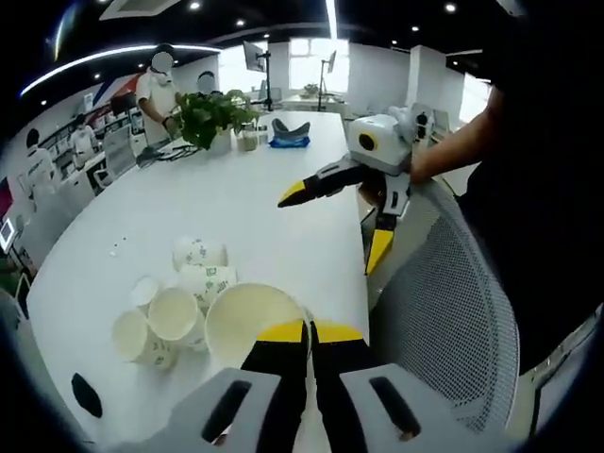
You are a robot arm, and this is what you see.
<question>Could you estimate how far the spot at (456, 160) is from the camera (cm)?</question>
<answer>Its depth is about 25.7 centimeters.</answer>
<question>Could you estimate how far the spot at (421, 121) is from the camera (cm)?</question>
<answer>Its depth is about 245.6 centimeters.</answer>
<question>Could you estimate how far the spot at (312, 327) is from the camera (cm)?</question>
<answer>Its depth is about 10.5 centimeters.</answer>
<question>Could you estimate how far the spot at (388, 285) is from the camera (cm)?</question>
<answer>Its depth is about 37.0 centimeters.</answer>
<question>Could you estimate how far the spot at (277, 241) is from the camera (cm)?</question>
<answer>Its depth is about 39.2 centimeters.</answer>
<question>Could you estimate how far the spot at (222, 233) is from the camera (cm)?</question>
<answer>Its depth is about 40.6 centimeters.</answer>
